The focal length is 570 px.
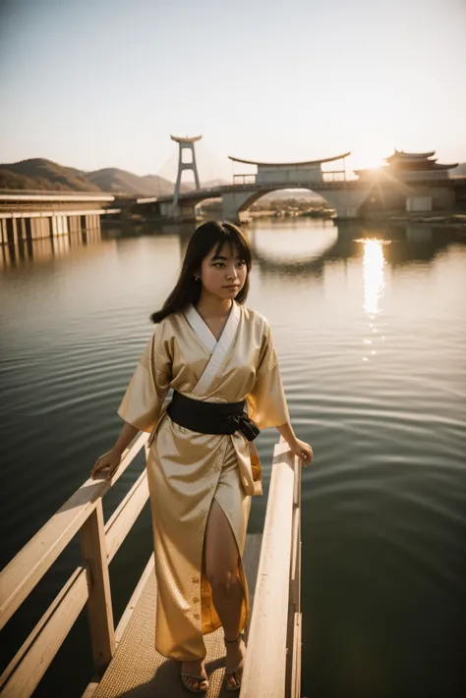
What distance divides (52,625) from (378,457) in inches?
109

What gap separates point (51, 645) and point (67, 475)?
2.41 metres

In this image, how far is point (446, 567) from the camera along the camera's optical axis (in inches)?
108

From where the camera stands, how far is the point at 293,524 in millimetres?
1939

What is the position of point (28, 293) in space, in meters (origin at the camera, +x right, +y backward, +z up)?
(-4.38, -12.10, 1.20)

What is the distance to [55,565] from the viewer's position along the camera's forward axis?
9.73 feet

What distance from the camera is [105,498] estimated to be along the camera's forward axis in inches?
142

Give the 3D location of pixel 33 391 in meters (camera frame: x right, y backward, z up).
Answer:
(-1.92, -5.48, -0.41)

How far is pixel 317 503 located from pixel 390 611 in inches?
37.0

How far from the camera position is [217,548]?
59.9 inches

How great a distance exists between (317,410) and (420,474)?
127 cm

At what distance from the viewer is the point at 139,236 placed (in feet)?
105

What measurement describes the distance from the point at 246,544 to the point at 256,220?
202 feet

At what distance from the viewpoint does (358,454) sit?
154 inches

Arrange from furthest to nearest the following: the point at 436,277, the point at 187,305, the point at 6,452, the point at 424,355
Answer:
1. the point at 436,277
2. the point at 424,355
3. the point at 6,452
4. the point at 187,305

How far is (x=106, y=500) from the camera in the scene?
359 cm

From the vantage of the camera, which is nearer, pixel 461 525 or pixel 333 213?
pixel 461 525

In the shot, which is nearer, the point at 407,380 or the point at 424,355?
the point at 407,380

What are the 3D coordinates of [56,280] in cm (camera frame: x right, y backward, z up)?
(-438, -1408, 171)

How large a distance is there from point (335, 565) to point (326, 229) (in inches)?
1396

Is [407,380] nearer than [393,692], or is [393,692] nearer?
[393,692]

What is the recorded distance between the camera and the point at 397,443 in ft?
13.3

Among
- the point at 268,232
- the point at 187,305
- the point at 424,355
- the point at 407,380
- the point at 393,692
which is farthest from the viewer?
the point at 268,232
